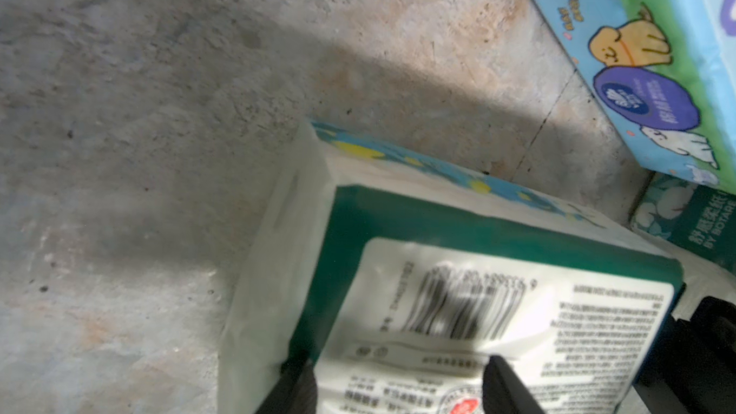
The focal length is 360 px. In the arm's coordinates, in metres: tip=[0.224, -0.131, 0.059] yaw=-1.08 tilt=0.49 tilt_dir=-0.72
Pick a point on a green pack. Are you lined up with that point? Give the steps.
Green pack: pixel (447, 278)
Spot straight below the gripper: (398, 366)
Offset right in the image ≈ 0.011 m
Offset up in the image ≈ 0.023 m
Image right, in the arm's axes = (cos(yaw), sin(yaw)) = (cos(-1.08), sin(-1.08)) = (0.471, -0.882)
Image up, in the arm's axes = (-sin(yaw), cos(yaw)) = (0.882, 0.471)
Move = offset right × image right + offset up × image up = 0.011 × (0.471, -0.882) + 0.023 × (0.882, 0.471) = (0.025, 0.001) m
Goal = tip + move = (0.224, -0.131) + (0.025, 0.001) = (0.249, -0.130) m
Distance to move = √(0.025² + 0.001²) = 0.025 m
Lined up (within 0.02 m)? 0.025 ≥ 0.02, so no
